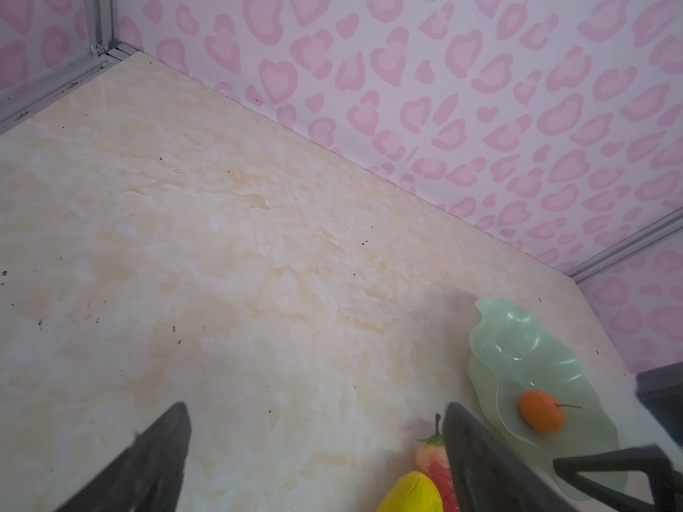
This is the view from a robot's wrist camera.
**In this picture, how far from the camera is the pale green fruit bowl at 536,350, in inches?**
17.2 in.

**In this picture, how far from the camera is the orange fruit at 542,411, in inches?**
14.5 in.

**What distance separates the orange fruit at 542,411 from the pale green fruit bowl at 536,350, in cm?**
9.5 cm.

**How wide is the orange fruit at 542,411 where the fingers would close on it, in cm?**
4.6 cm.

